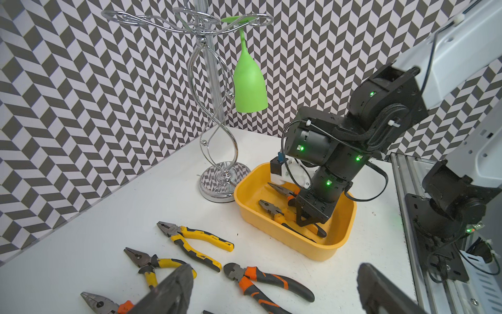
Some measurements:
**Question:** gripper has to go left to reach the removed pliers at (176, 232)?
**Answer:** yes

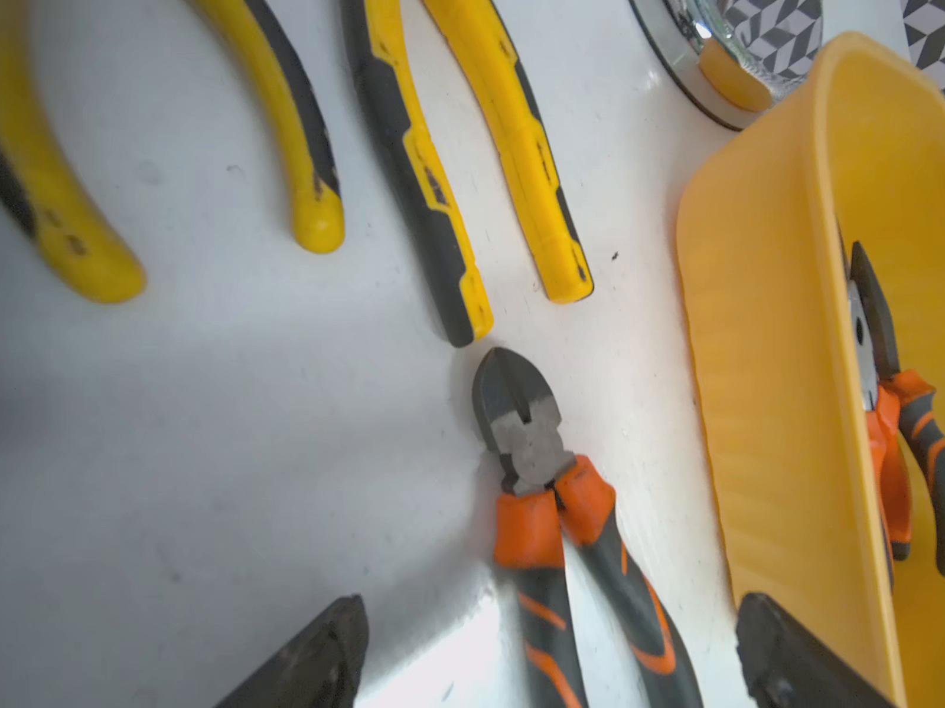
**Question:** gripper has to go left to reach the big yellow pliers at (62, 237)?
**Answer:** yes

